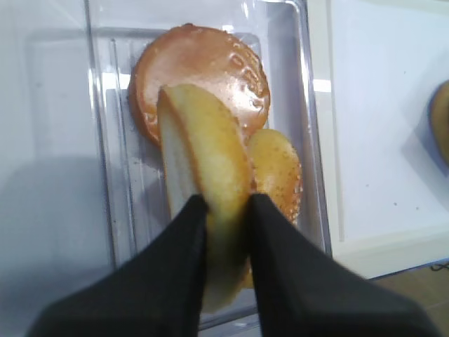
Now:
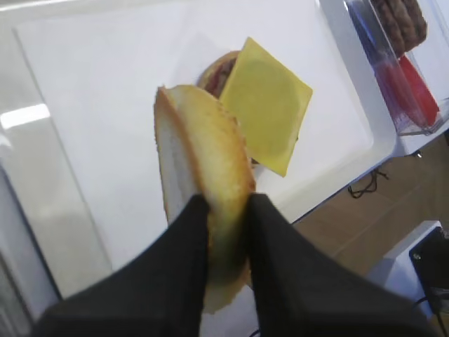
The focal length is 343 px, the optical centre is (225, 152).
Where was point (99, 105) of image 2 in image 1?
[364, 85]
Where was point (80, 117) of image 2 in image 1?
[349, 89]
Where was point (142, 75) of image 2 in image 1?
[398, 71]
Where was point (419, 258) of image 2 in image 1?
out of view
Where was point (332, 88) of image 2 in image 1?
out of view
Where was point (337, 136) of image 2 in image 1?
out of view
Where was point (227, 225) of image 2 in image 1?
moved
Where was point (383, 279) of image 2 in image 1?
out of view
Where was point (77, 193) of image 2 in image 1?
[332, 148]
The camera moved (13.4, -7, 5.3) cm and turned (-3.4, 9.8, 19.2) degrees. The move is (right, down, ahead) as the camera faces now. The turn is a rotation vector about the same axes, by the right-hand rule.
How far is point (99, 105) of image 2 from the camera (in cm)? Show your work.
In image 1: (364, 85)
Lens distortion: small
Without the rotation = (364, 85) rotated by (3.4, -9.8, -19.2) degrees = (271, 36)
Disparity in x = 271 − 99 = 172 px
Pixels from centre = 271 − 225 = 46 px
Depth = (focal length × move right − pixels from centre × move ahead) / disparity = (343 × 13.4 − 46 × 5.3) / 172 = (4596.2 − 243.8) / 172 = 4352.4 / 172 = 25.3 cm
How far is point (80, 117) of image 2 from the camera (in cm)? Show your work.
In image 1: (349, 89)
Lens distortion: small
Without the rotation = (349, 89) rotated by (3.4, -9.8, -19.2) degrees = (259, 44)
Disparity in x = 259 − 80 = 179 px
Pixels from centre = 259 − 225 = 34 px
Depth = (focal length × move right − pixels from centre × move ahead) / disparity = (343 × 13.4 − 34 × 5.3) / 179 = (4596.2 − 180.2) / 179 = 4416 / 179 = 24.7 cm
